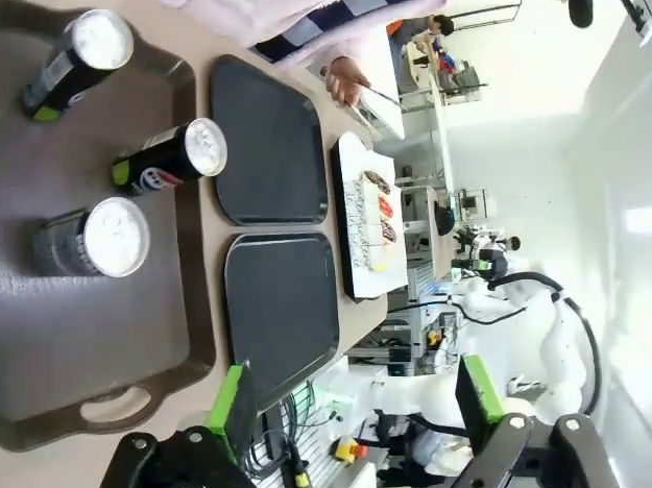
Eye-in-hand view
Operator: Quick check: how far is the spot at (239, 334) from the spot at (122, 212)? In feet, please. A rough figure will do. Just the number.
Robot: 1
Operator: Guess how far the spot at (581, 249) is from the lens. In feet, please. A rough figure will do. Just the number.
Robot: 12
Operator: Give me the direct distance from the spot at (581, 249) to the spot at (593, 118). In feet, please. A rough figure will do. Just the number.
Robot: 5
